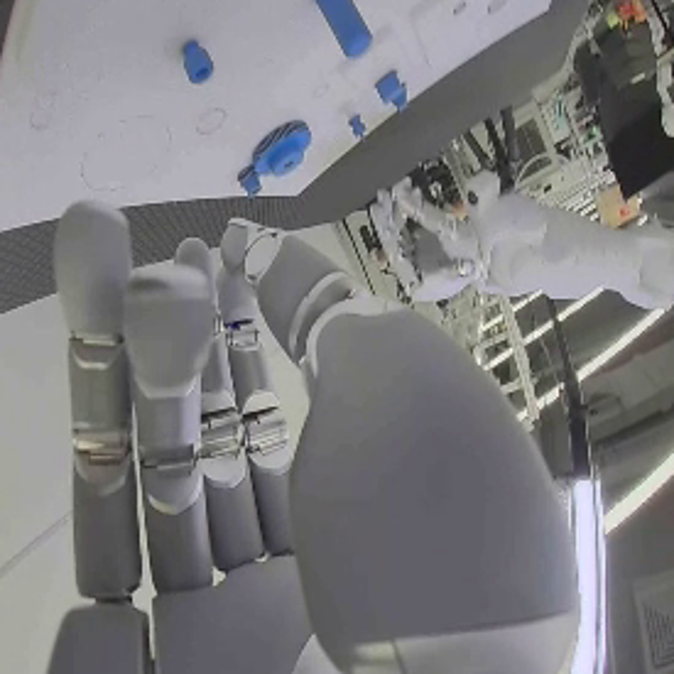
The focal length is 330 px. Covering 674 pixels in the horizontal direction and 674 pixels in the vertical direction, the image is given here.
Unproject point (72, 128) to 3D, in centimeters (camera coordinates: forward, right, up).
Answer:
(13.4, -14.5, 9.5)

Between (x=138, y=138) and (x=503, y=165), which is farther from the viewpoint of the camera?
(x=503, y=165)

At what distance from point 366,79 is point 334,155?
5.38 inches

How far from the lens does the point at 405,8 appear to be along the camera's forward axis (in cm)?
19.3

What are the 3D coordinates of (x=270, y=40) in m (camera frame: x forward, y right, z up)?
(0.169, -0.038, 0.145)

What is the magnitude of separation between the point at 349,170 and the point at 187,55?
387 millimetres

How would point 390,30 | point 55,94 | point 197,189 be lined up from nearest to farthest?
point 55,94, point 390,30, point 197,189

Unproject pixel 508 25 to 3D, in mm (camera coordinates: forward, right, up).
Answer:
(265, 182, 263)

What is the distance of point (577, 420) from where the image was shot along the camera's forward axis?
0.69m

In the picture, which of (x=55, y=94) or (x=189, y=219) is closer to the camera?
(x=55, y=94)

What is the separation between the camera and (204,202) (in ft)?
1.07

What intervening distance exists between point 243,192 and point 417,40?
0.735ft

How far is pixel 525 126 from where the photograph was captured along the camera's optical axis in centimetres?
213.9

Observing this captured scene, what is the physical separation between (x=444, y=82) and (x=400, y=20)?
0.18 metres

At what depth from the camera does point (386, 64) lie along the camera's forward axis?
0.842 feet

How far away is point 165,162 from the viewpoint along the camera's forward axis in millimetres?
222

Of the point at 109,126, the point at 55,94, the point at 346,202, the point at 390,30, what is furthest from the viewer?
the point at 346,202

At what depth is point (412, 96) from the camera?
0.35 metres

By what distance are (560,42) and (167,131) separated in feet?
1.80

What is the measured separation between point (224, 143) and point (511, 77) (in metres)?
0.45

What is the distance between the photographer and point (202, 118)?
0.665ft

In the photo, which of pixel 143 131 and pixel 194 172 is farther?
pixel 194 172

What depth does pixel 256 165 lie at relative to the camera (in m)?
0.29
